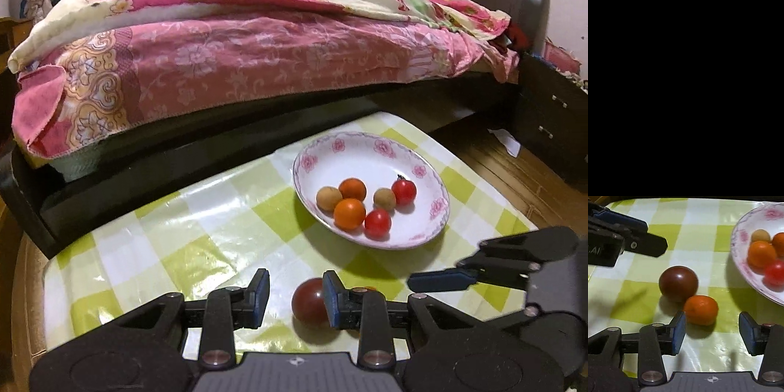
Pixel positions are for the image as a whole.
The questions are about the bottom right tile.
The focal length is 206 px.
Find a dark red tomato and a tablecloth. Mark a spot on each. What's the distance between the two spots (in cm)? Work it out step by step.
Dark red tomato: pixel (678, 283), depth ≈ 20.1 cm
Tablecloth: pixel (701, 226), depth ≈ 30.5 cm
Gap in the image plane ≈ 7.8 cm
Depth gap = 30.5 - 20.1 = 10.4 cm
Straight-line distance = √(gap in the image plane² + depth gap²) = √(7.8² + 10.4²) = 13.0 cm
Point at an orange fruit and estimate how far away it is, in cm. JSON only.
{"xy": [700, 310], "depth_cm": 18.7}
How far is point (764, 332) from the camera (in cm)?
9.8
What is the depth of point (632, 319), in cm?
21.0
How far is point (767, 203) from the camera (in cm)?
31.6
